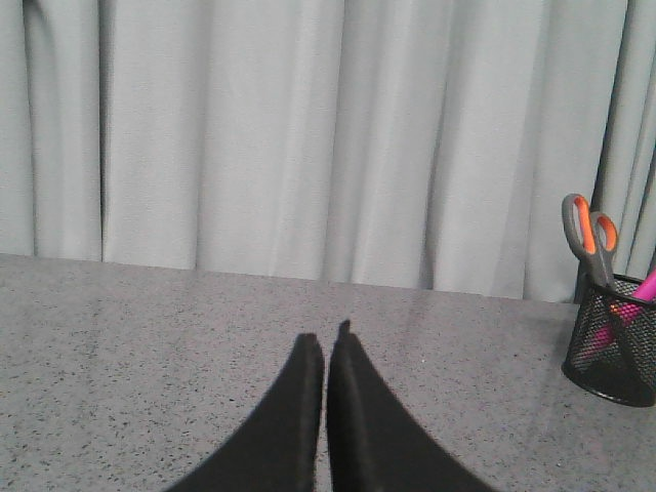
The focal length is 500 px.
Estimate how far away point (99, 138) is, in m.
0.57
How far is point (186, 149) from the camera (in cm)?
58.3
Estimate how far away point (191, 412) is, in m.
0.35
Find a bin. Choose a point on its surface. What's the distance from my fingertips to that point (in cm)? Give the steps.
Where the fingertips would meet: at (326, 369), depth ≈ 11.6 cm
Bin: at (614, 341), depth ≈ 44.7 cm
Ahead = object depth - fingertip depth = 44.7 - 11.6 = 33.1 cm
Right of the fingertips ≈ 25.1 cm
Down from the fingertips ≈ 6.9 cm
Straight-line distance = sqrt(ahead^2 + right^2 + down^2) = sqrt(33.1^2 + 25.1^2 + 6.9^2) = 42.1 cm
